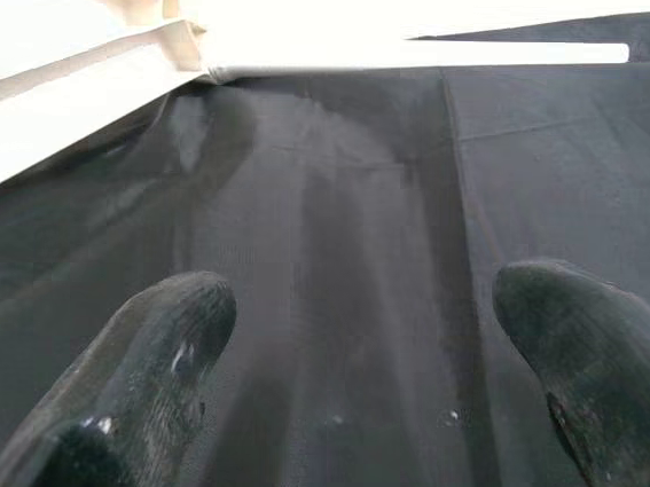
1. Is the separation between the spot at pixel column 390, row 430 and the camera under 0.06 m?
No.
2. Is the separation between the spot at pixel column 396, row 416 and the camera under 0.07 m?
No.
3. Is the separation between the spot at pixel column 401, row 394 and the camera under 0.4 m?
Yes.
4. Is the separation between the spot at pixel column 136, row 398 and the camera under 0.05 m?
No.
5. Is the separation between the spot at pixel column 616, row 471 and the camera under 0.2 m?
Yes.
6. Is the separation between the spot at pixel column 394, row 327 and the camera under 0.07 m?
No.
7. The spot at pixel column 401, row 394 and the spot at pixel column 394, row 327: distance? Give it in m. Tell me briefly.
0.028 m
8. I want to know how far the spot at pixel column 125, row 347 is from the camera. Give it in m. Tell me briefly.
0.068 m from the camera.
